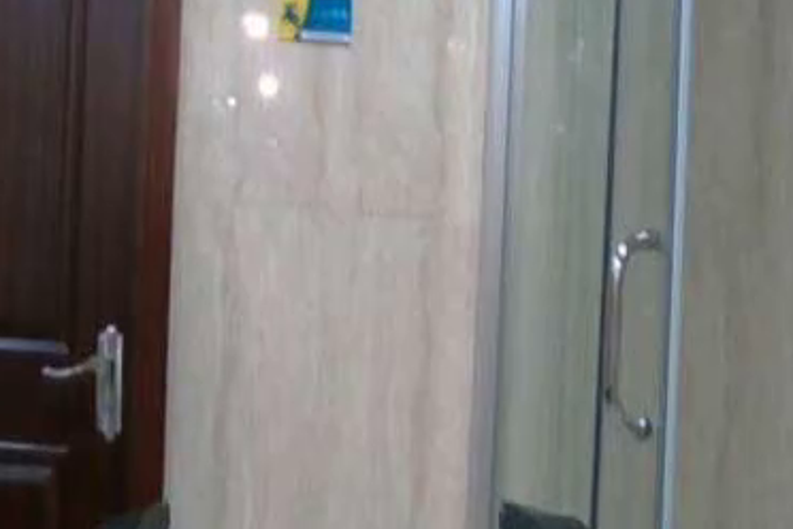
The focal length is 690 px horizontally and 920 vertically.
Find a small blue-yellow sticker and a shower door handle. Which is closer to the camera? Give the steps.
Small blue-yellow sticker: at (316, 15), depth ≈ 112.2 cm
Shower door handle: at (646, 239), depth ≈ 70.4 cm
Depths: 70.4 < 112.2
Closer: shower door handle
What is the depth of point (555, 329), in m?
1.107
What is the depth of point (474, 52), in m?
1.130
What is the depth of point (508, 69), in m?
1.111
